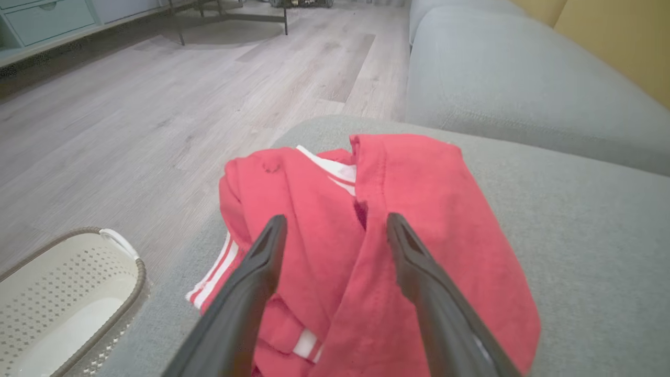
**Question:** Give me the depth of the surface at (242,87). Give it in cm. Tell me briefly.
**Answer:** Depth: 124.1 cm.

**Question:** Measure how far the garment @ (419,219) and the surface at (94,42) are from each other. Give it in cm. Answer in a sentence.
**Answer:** I get 248.4 cm.

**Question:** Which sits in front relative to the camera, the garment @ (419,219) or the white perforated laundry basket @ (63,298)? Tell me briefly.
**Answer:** Looks like the garment.

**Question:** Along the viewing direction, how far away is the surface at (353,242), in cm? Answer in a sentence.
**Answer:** The surface at (353,242) sits about 11.7 cm away.

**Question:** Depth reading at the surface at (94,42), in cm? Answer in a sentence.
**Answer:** That's 162.6 cm.

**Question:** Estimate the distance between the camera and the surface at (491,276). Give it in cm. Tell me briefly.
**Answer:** Close to 13.8 cm.

